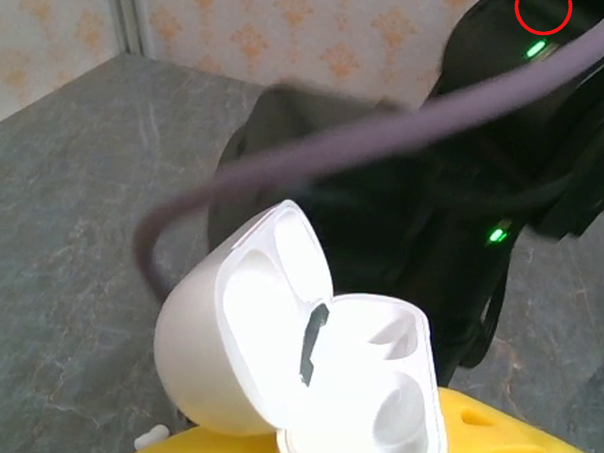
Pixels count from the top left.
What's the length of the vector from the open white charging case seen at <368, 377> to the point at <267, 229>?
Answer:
I get 2.8 cm.
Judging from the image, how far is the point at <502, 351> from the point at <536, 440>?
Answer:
Just about 38.6 cm.
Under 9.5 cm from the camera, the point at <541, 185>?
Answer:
nope
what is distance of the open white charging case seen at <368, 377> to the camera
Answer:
7.4 cm.
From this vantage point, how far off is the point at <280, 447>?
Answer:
Maybe 6.2 cm.
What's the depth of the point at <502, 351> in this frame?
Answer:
It's 42.4 cm away.
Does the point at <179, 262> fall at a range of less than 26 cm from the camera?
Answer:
nope
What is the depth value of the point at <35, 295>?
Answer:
The camera is 46.5 cm from the point at <35, 295>.
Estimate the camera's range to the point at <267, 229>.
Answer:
Estimated at 8.6 cm.
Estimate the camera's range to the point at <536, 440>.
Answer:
About 6.8 cm from the camera.
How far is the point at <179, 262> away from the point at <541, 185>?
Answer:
Roughly 37.6 cm.
